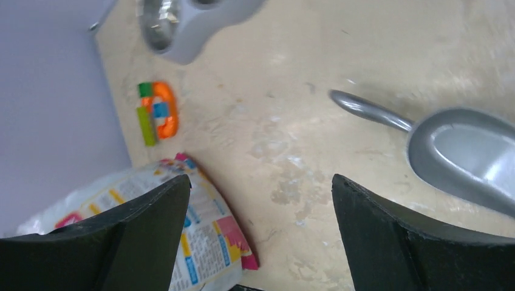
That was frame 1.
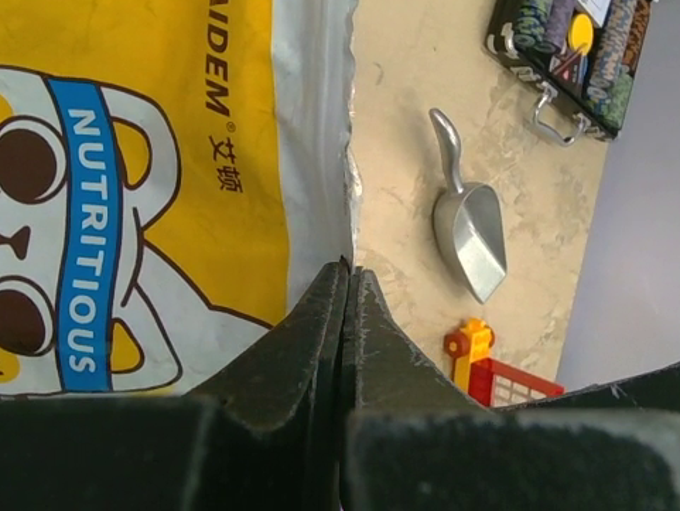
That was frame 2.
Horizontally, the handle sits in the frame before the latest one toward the right.
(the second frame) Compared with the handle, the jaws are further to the left in the image.
